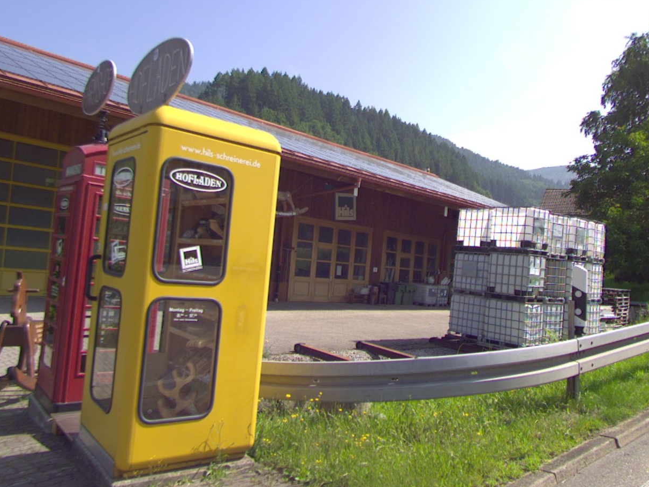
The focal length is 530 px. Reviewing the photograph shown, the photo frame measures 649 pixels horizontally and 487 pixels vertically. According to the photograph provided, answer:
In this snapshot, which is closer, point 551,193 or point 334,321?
point 334,321

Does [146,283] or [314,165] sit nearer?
[146,283]

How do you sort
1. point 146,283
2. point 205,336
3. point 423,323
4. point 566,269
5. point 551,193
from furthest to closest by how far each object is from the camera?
point 551,193 → point 423,323 → point 566,269 → point 205,336 → point 146,283

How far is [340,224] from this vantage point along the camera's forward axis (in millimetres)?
24574

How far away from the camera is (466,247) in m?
15.1

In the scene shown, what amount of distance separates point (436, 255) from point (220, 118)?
27.3 m

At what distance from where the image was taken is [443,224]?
3039cm

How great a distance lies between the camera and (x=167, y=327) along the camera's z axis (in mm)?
13296

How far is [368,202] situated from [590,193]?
13.1 meters

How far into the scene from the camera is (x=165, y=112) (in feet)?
11.2

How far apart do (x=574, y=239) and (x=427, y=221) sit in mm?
14858

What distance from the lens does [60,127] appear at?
1615 centimetres

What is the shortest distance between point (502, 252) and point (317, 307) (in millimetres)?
9136

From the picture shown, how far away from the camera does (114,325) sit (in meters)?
5.70

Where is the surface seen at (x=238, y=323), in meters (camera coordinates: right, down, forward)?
(-2.37, 2.15, 14.76)

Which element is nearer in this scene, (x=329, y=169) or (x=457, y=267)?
(x=457, y=267)

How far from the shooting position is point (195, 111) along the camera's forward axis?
359cm

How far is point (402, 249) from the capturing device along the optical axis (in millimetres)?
32690

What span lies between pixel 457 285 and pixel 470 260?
81 centimetres

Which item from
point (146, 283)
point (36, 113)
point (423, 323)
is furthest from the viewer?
point (423, 323)

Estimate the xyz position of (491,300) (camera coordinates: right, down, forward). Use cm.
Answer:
(438, 143, 1381)

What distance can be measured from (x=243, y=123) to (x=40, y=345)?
27.8 ft

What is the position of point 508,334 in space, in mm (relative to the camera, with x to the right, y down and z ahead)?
(4665, 2208, 13329)
